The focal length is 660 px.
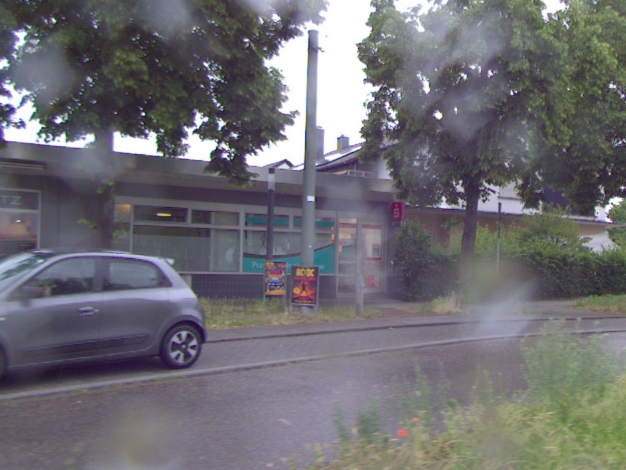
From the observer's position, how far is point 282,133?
14.6m

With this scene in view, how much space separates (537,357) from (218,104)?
10.8 metres

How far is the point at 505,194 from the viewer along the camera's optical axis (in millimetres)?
30379

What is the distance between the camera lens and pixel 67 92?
14.4 metres

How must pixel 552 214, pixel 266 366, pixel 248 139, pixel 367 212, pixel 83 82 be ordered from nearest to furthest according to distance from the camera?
pixel 266 366 < pixel 83 82 < pixel 248 139 < pixel 367 212 < pixel 552 214

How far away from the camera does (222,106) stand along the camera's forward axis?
14388mm

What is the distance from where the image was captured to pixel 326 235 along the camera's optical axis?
74.4 feet

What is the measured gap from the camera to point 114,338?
27.5ft

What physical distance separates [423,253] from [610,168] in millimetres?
7871

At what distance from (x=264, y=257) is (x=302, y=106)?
162 inches

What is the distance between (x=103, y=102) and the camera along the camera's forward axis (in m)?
14.1

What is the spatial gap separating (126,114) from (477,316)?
9.03 m

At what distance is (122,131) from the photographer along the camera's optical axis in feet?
44.9

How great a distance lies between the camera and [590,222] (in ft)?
108

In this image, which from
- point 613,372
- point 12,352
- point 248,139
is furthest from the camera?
point 248,139

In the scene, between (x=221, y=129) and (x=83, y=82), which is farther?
(x=221, y=129)

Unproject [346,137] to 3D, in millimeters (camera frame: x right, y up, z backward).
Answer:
(2571, 6878, -48763)

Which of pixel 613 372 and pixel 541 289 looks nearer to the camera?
pixel 613 372

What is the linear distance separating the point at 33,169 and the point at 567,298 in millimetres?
17085

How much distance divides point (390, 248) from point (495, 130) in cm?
816

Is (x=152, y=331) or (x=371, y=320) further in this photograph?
(x=371, y=320)

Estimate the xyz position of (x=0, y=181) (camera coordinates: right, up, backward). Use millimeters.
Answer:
(-8199, 1339, -18639)

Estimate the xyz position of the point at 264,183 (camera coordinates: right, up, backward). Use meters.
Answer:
(-1.42, 1.52, -20.68)
